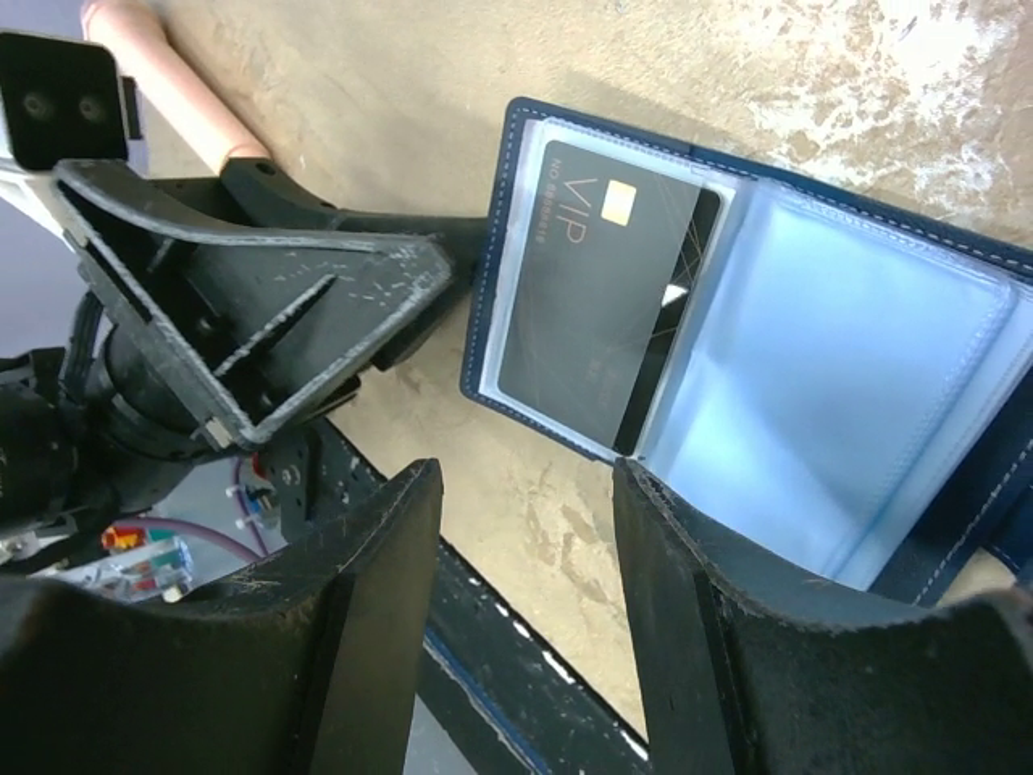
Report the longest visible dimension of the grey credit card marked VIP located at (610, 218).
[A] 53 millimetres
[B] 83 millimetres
B
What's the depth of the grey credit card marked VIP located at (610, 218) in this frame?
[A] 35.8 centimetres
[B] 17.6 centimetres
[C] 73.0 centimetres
B
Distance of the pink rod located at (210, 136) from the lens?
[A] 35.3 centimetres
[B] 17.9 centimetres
A
